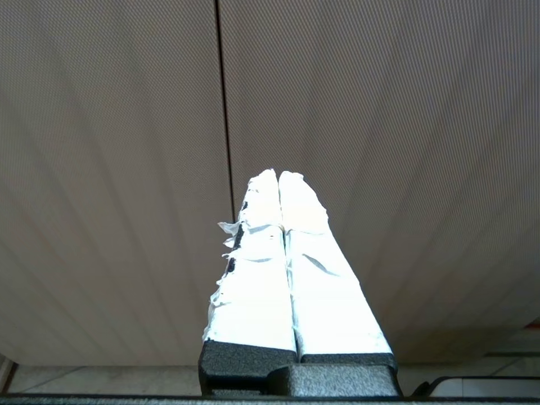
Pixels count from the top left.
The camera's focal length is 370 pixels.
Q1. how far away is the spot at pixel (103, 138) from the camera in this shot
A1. ~25.6 cm

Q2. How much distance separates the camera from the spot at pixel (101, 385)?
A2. ~66.7 cm

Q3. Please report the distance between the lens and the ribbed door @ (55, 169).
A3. ~27.8 cm

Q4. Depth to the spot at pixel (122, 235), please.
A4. ~34.7 cm

